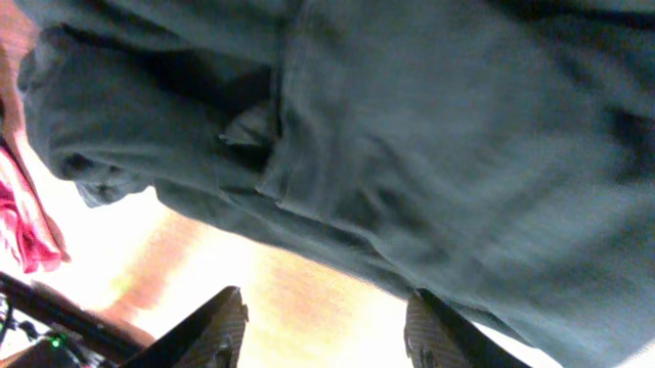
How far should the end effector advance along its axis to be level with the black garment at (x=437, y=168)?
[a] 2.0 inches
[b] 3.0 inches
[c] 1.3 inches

[b]

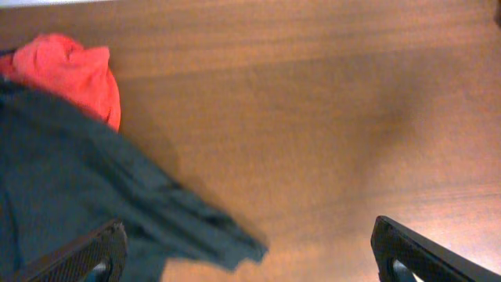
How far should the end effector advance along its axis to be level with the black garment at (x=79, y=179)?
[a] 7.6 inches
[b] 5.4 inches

[a]

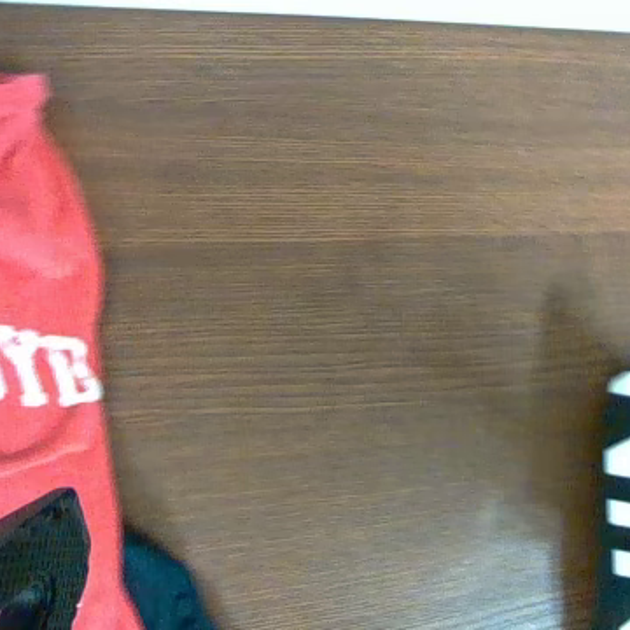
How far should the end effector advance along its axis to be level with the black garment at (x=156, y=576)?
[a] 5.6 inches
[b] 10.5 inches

[a]

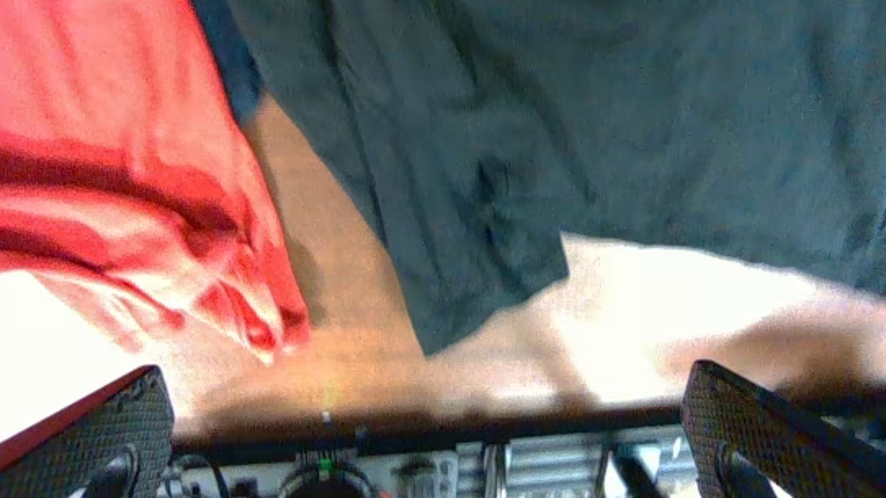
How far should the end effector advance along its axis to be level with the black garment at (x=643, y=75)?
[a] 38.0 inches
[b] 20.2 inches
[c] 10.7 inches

[c]

